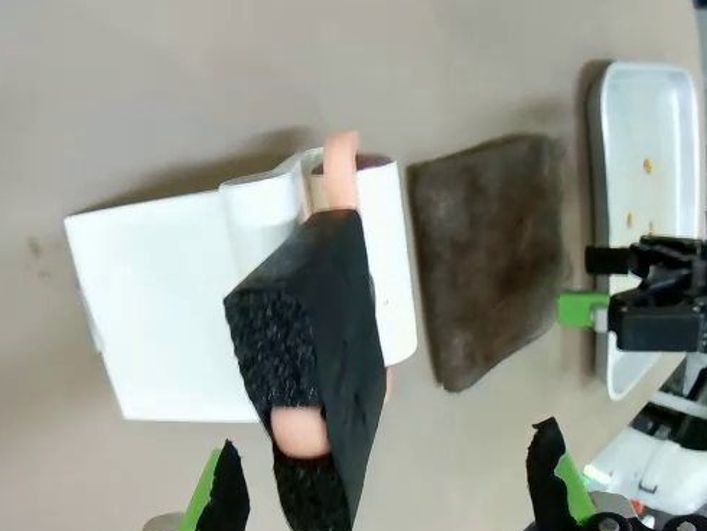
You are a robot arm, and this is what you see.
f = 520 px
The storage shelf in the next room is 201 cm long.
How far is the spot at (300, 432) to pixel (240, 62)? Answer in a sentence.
The real-world distance between the spot at (300, 432) and pixel (240, 62) is approximately 20 cm.

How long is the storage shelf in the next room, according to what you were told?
The storage shelf in the next room is 201 cm long.

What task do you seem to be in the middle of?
Cleaning up a tabletop, it seems

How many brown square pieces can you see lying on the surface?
Just one

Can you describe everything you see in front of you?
On a beige surface there is a white, partly rolled item with a black, rough-textured block with peach-coloured parts lying over it. Beside it is a brown, soft-looking square, and a white tray with a few small crumbs sits at the right. A black robotic gripper with a green tip is at the tray, and more black and green gripper fingers show at the bottom.

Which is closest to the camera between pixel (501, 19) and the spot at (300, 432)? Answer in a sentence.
Of pixel (501, 19) and the spot at (300, 432), the shallower in depth is the spot at (300, 432).

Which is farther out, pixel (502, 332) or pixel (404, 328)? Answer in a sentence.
Of pixel (502, 332) and pixel (404, 328), the one with the larger depth is pixel (502, 332).

